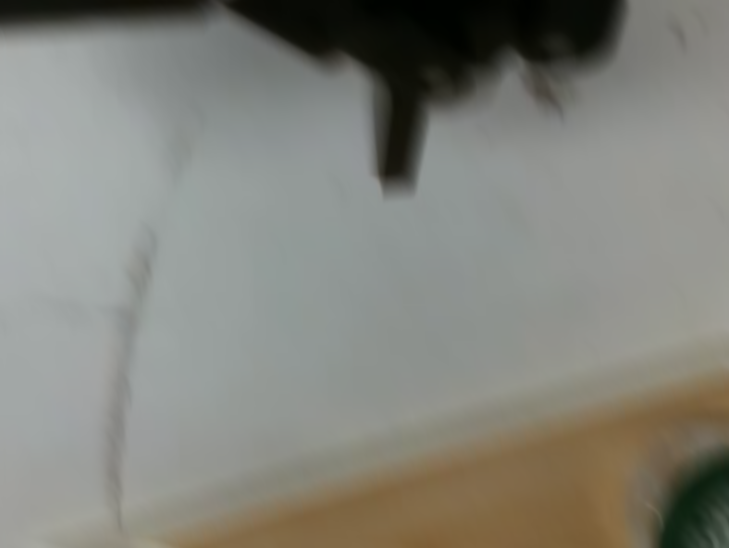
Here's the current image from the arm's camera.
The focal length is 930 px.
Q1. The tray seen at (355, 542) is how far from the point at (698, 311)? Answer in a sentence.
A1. The point at (698, 311) and the tray seen at (355, 542) are 15.9 cm apart.

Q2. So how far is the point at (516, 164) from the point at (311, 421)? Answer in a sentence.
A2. The estimated distance from the point at (311, 421) to the point at (516, 164) is 12.3 cm.

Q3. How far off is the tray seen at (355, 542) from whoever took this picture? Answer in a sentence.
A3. The distance between the camera and the tray seen at (355, 542) comes out to 36.6 cm.

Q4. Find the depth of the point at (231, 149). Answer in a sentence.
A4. The point at (231, 149) has a depth from the camera of 33.5 cm.

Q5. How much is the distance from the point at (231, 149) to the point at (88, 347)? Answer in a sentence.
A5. Going straight from the point at (231, 149) to the point at (88, 347) covers 9.0 cm.

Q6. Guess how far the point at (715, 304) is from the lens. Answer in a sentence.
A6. Seen from the camera, the point at (715, 304) lies at a depth of 36.5 cm.

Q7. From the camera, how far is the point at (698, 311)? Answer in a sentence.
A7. Along the camera's viewing axis, the point at (698, 311) is 36.5 cm out.

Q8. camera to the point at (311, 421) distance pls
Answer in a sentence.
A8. The range from the camera to the point at (311, 421) is 35.6 cm.

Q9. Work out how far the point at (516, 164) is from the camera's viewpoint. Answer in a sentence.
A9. The camera depth at the point at (516, 164) is 34.7 cm.

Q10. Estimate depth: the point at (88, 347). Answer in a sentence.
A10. Along the camera's viewing axis, the point at (88, 347) is 34.2 cm out.

